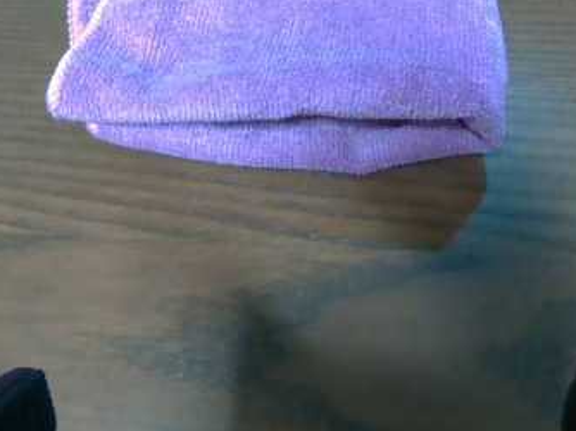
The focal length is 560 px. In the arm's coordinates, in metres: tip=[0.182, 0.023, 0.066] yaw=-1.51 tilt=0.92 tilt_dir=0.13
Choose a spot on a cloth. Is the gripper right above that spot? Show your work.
Cloth: pixel (283, 14)
Where the gripper would land: (316, 426)
Gap right in the image ≈ -0.008 m
Gap up in the image ≈ 0.127 m
Image right, in the arm's axes = (cos(yaw), sin(yaw)) = (cos(-1.51), sin(-1.51)) = (0.061, -0.998)
Image up, in the arm's axes = (-sin(yaw), cos(yaw)) = (0.998, 0.061)
Move = gap right × image right + gap up × image up = -0.008 × (0.061, -0.998) + 0.127 × (0.998, 0.061) = (0.126, 0.016) m
Goal = tip + move = (0.182, 0.023) + (0.126, 0.016) = (0.308, 0.039) m
Length of the move = √(0.126² + 0.016²) = 0.127 m
Lined up (within 0.02 m)? 0.127 ≥ 0.02, so no
